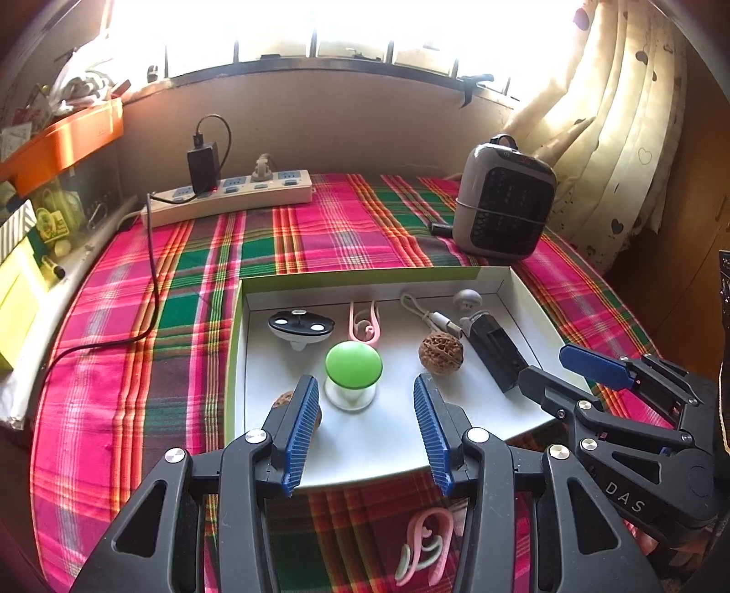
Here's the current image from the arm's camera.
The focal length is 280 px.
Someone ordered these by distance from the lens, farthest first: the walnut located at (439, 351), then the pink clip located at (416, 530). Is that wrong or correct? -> correct
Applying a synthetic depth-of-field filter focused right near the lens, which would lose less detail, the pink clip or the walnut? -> the pink clip
